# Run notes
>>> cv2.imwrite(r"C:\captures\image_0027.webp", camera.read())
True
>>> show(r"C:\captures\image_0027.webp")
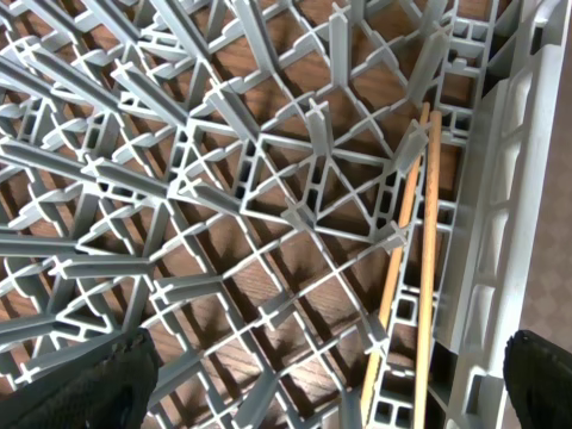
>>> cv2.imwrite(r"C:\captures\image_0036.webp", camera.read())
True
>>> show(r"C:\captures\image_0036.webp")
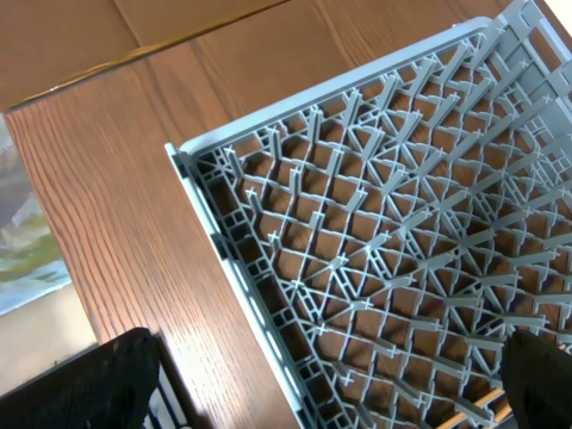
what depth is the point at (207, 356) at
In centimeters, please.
Roughly 46.9 cm.
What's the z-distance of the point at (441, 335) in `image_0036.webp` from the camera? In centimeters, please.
Roughly 46.0 cm.
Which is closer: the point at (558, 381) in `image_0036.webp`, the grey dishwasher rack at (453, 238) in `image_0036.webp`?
The point at (558, 381) in `image_0036.webp`.
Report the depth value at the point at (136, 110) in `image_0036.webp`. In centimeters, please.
Roughly 55.5 cm.
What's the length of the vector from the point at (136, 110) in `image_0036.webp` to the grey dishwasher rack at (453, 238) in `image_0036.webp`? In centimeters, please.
Roughly 46.4 cm.
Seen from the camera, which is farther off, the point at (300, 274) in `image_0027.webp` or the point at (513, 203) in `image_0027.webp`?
The point at (300, 274) in `image_0027.webp`.
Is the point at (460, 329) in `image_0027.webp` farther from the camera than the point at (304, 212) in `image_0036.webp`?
Nope.
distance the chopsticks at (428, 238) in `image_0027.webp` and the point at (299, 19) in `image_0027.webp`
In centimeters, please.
Roughly 18.5 cm.
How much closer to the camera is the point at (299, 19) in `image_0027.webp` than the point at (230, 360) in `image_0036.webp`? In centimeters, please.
18.1 cm.
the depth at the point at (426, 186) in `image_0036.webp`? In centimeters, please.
Roughly 50.7 cm.
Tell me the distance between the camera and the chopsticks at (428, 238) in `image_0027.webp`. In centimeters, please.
Roughly 24.1 cm.
